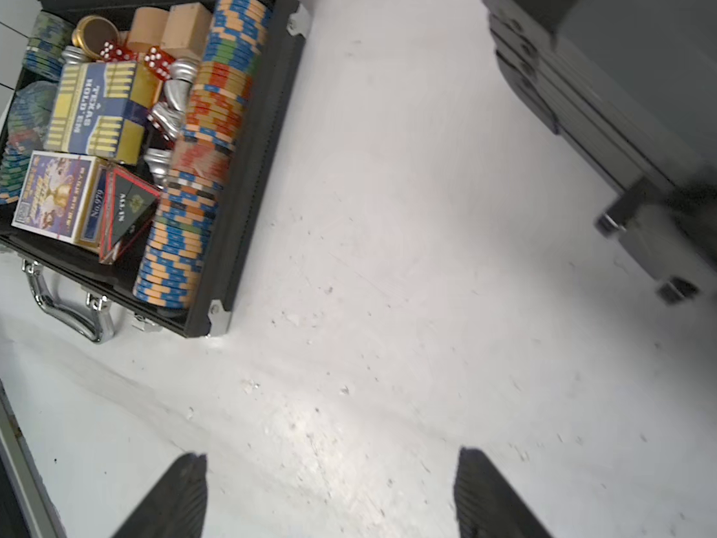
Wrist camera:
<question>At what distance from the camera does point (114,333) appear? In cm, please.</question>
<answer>Roughly 31.1 centimetres.</answer>
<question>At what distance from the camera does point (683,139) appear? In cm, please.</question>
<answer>Roughly 10.8 centimetres.</answer>
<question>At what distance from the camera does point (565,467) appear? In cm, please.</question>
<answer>Roughly 19.1 centimetres.</answer>
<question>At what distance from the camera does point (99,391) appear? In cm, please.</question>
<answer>Roughly 31.1 centimetres.</answer>
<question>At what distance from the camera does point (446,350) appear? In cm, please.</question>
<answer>Roughly 21.6 centimetres.</answer>
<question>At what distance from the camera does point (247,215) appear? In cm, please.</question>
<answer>Roughly 26.9 centimetres.</answer>
